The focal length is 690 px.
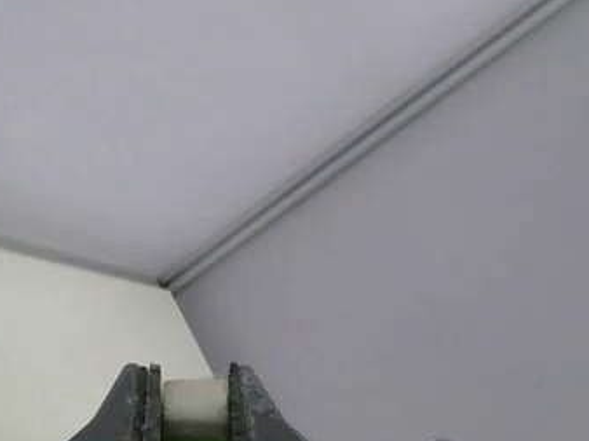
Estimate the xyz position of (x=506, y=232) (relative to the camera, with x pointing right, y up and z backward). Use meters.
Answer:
(0.241, -0.017, -0.831)

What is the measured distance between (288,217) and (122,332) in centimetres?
29.4

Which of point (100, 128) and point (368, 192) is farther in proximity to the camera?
point (368, 192)

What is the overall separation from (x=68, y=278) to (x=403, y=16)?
1.476ft

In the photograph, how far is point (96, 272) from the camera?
0.803 meters

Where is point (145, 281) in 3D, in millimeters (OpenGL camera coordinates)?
(-205, -84, -923)

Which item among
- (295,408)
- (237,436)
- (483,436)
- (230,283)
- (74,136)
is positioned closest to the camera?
(237,436)

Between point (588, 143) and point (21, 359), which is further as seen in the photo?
point (588, 143)

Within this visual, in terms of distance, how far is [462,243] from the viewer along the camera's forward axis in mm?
847

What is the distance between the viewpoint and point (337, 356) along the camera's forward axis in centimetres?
87.0

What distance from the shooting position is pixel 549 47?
2.821 ft

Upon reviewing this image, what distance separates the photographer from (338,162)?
911mm

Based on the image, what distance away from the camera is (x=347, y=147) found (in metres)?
0.910

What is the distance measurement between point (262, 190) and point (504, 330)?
0.339 metres

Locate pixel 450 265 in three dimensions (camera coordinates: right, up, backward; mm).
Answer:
(183, -56, -846)

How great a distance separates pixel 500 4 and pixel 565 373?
0.422 m

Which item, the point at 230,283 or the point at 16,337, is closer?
the point at 16,337

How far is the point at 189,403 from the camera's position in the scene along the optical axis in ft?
0.384

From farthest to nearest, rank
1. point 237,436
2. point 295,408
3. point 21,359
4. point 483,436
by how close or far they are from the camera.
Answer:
point 295,408 → point 483,436 → point 21,359 → point 237,436

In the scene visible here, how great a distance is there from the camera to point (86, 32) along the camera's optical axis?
1.744 feet

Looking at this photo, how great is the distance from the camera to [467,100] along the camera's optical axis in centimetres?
88.3

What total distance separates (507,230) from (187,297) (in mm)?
429

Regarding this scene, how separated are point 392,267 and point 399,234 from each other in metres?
0.042
